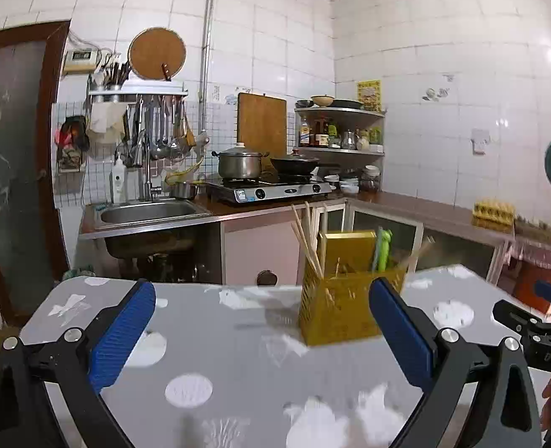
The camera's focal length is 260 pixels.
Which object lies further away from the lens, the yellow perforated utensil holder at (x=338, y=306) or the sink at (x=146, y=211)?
The sink

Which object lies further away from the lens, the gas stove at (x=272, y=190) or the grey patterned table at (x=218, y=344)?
The gas stove

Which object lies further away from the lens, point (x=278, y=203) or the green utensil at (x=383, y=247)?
Point (x=278, y=203)

